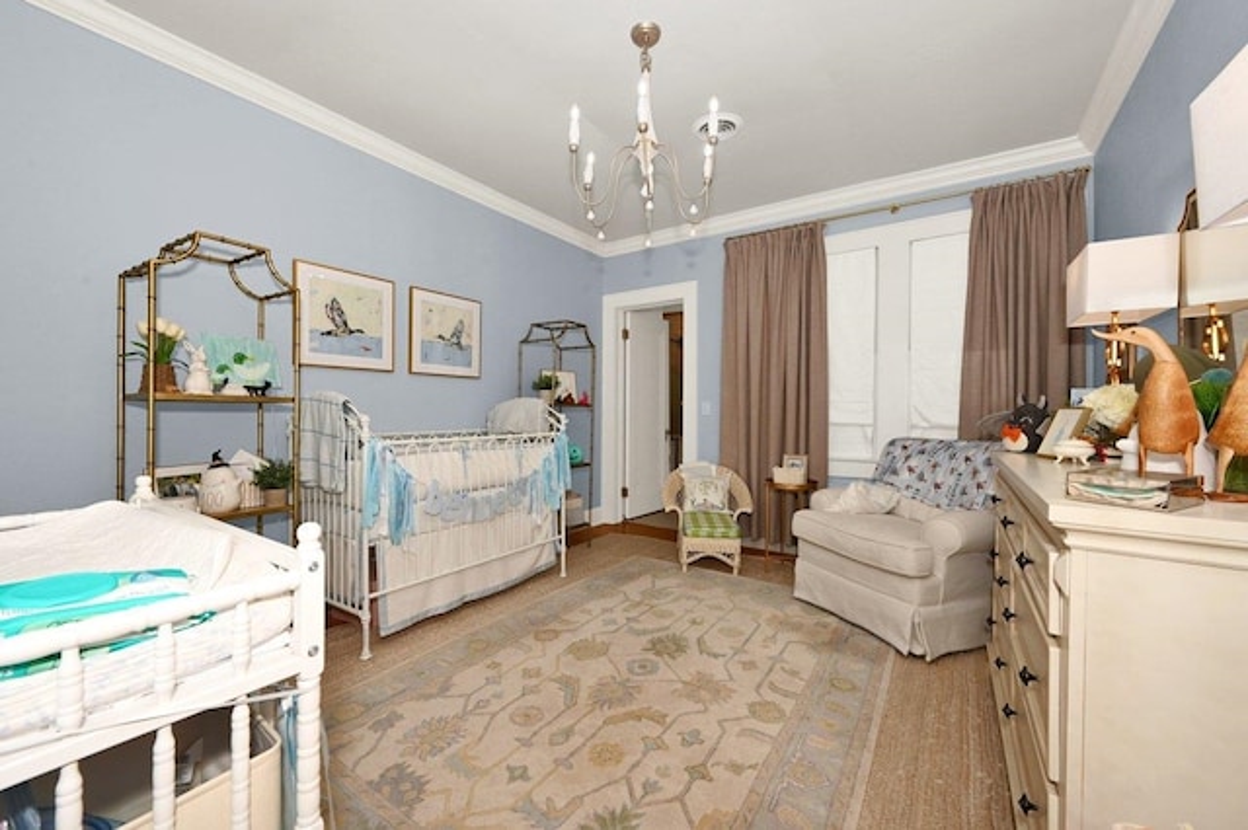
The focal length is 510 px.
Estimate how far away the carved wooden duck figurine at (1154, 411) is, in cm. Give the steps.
Edge pixels: (1138, 326), (1187, 475)
Real span: about 35.1 cm
Span in the image = sqrt((1187 - 1138)^2 + (475 - 326)^2) = 157 px
Depth = focal length * real span / span in the image = 510 * 35.1 / 157 = 114.0 cm
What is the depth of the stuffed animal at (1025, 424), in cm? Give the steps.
Edge pixels: (1025, 399), (1025, 452)
Real span: about 25.0 cm
Span in the image = 452 - 399 = 53 px
Depth = focal length * real span / span in the image = 510 * 25.0 / 53 = 240.6 cm
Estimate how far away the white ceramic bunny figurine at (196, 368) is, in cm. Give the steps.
Edge pixels: (200, 345), (197, 395)
Real span: about 21.1 cm
Span in the image = sqrt((200 - 197)^2 + (395 - 345)^2) = 50 px
Depth = focal length * real span / span in the image = 510 * 21.1 / 50 = 215.2 cm
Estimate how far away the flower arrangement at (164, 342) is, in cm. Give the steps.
Edge pixels: (132, 340), (185, 340)
Real span: about 21.2 cm
Span in the image = 185 - 132 = 53 px
Depth = focal length * real span / span in the image = 510 * 21.2 / 53 = 204.0 cm
